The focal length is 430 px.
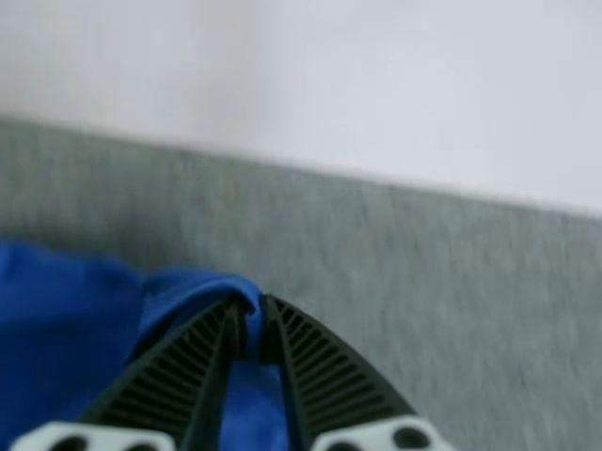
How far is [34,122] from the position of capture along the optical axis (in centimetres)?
46.4

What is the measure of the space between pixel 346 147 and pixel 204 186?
0.454ft

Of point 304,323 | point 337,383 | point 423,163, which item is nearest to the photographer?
point 337,383

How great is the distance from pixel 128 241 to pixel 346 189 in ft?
0.664

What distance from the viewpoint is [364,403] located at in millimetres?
85

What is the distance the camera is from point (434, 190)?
1.304 feet

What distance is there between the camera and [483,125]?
0.351 metres

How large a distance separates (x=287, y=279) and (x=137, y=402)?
27.0cm

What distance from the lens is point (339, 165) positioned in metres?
0.407

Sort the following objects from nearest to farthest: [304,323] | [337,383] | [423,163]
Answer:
[337,383], [304,323], [423,163]

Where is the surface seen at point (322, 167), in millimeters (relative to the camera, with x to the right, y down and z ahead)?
(27, -52, 411)

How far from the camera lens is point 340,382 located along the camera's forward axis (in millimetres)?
91

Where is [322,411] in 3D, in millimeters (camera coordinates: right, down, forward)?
(5, 38, 84)

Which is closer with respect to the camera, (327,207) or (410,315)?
(410,315)

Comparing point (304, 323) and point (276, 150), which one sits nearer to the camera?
point (304, 323)

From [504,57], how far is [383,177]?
138 mm

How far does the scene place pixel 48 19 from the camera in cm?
39.9

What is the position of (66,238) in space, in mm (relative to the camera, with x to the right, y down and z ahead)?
(-205, 15, 384)

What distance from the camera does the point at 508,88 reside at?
1.089 feet

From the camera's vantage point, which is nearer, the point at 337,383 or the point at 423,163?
the point at 337,383

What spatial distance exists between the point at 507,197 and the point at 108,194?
14.58 inches

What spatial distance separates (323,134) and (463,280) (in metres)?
0.174

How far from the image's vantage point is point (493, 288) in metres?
0.346
